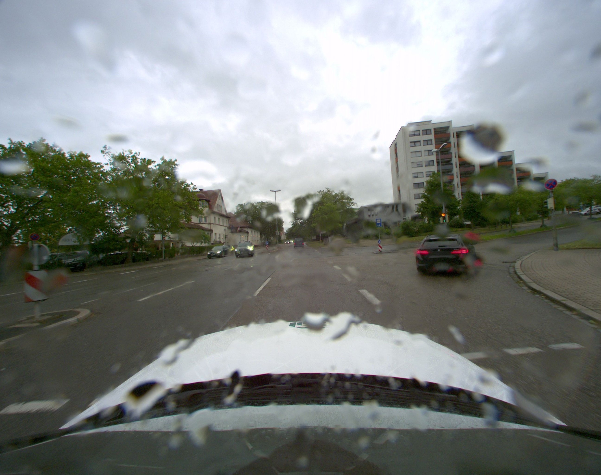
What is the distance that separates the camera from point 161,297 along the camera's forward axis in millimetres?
6577

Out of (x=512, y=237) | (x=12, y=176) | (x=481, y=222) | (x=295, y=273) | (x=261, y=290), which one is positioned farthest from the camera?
(x=481, y=222)

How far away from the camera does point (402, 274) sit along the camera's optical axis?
8705mm

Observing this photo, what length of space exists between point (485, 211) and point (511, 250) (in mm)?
31577

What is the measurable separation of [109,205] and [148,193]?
530cm

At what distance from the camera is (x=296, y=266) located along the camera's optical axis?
1300cm

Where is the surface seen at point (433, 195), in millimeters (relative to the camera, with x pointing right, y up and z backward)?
(21526, 6718, -37484)

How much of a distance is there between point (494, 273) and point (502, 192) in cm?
2576

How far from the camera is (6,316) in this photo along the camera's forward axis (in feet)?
13.5

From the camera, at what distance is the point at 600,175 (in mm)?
33973

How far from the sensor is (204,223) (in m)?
46.5

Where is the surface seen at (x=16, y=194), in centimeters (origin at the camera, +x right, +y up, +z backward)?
(-2140, 303, -1669)

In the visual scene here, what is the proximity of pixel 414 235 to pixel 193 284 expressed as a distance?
42108 mm

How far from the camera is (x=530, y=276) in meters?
7.02

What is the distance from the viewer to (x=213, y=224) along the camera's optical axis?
47252 millimetres

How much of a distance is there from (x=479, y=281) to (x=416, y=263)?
1.91m

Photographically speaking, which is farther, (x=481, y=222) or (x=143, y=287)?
(x=481, y=222)

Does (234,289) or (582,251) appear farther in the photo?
(582,251)

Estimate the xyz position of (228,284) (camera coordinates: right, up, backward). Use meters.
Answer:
(-2.80, -1.76, -8.23)

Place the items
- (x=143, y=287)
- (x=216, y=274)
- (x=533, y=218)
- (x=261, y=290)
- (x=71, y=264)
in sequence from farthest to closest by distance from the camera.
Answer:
(x=533, y=218)
(x=216, y=274)
(x=143, y=287)
(x=261, y=290)
(x=71, y=264)

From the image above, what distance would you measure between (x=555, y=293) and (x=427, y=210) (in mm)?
34229

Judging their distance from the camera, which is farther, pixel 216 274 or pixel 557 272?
pixel 216 274

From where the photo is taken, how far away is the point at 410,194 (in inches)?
2200
